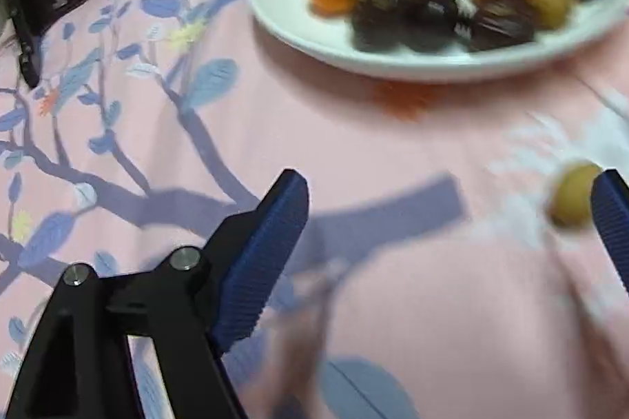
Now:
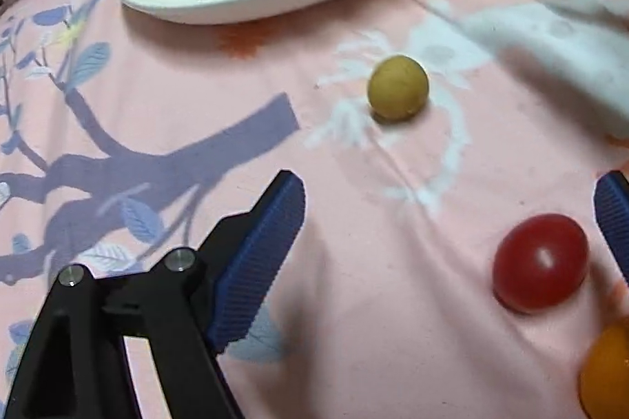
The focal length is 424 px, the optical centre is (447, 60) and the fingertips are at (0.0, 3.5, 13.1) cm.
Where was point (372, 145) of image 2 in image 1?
[545, 248]
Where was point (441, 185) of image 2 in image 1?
[609, 298]
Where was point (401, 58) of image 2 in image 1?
[589, 166]
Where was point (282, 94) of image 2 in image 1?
[446, 171]
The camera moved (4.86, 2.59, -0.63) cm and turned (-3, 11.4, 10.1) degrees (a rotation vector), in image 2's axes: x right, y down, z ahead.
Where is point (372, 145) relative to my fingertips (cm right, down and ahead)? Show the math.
Match in image 1: (545, 248)
Lens distortion: too large to triangulate
Depth ≈ 16.5 cm
Right of the camera = (x − centre x) × depth ÷ focal length = (372 − 447) × 16.5 ÷ 424 = -2.9 cm
Down from the camera = (y − centre y) × depth ÷ focal length = (145 − 60) × 16.5 ÷ 424 = 3.3 cm
Offset = (right, down, depth) − fingertips = (-2.9, 3.3, 16.5) − (0.0, 3.5, 13.1) = (-2.9, -0.2, 3.4) cm
Would the fingertips close on that exact spot? no
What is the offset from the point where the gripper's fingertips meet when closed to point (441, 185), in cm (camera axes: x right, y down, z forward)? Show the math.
Match in image 1: (609, 298)
Lens distortion: too large to triangulate
Depth ≈ 15.3 cm
Right of the camera = (x − centre x) × depth ÷ focal length = (441 − 447) × 15.3 ÷ 424 = -0.2 cm
Down from the camera = (y − centre y) × depth ÷ focal length = (185 − 60) × 15.3 ÷ 424 = 4.5 cm
Offset = (right, down, depth) − fingertips = (-0.2, 4.5, 15.3) − (0.0, 3.5, 13.1) = (-0.2, 1.0, 2.2) cm
Would the fingertips close on that exact spot? no
